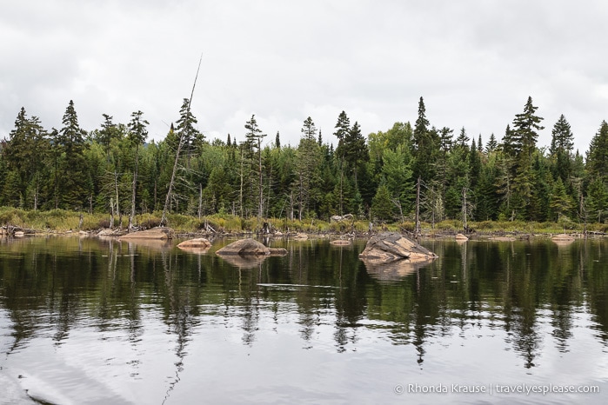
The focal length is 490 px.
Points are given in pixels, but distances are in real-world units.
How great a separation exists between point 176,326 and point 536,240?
63.3 m

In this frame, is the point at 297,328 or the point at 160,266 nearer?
the point at 297,328

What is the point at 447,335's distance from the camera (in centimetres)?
1123

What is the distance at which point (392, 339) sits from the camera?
10758 mm

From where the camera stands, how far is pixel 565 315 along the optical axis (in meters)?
13.5

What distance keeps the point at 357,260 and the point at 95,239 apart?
1249 inches

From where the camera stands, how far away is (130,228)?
57812mm

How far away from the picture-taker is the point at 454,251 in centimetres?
4075

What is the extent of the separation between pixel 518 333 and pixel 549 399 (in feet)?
13.7

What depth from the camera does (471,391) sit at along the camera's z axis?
7875mm

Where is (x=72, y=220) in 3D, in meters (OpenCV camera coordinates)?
(-30.80, 2.37, 65.56)

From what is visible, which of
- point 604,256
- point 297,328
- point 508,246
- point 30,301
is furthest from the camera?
point 508,246

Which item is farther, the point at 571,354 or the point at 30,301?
the point at 30,301

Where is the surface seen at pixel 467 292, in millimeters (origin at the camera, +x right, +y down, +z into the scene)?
(5951, 3276, 17922)

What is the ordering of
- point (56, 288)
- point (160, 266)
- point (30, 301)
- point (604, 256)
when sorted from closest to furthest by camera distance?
point (30, 301), point (56, 288), point (160, 266), point (604, 256)

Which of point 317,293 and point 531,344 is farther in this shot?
point 317,293

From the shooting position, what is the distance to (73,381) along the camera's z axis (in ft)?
25.8

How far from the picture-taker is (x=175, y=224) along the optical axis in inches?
2453

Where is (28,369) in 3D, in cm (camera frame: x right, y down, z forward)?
(-465, 283, 831)

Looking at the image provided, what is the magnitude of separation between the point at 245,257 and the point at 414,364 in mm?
22949

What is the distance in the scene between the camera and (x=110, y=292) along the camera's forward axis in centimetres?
1623

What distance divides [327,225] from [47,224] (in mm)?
40417

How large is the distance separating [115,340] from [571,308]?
1280cm
